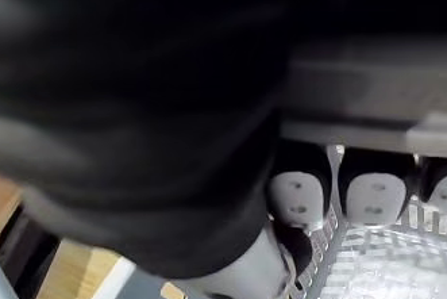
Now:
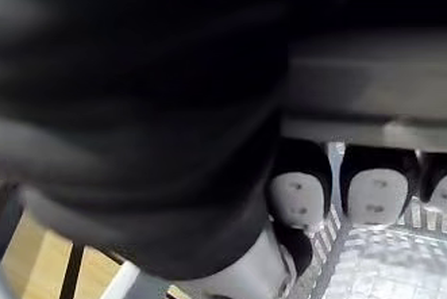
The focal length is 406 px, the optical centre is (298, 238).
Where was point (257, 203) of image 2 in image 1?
on the gripper
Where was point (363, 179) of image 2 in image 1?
on the gripper
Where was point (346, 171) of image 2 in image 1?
on the gripper
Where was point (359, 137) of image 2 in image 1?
on the gripper
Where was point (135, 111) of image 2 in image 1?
on the gripper
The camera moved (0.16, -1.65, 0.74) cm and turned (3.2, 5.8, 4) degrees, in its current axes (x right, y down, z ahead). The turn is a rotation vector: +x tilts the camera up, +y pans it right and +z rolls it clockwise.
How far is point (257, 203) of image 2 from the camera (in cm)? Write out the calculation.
Match in image 1: it moves with the camera, so can't triangulate
Depth by eye ≈ 7.6 cm
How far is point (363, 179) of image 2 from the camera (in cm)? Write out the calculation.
Match in image 1: it moves with the camera, so can't triangulate
Depth by eye ≈ 9.1 cm
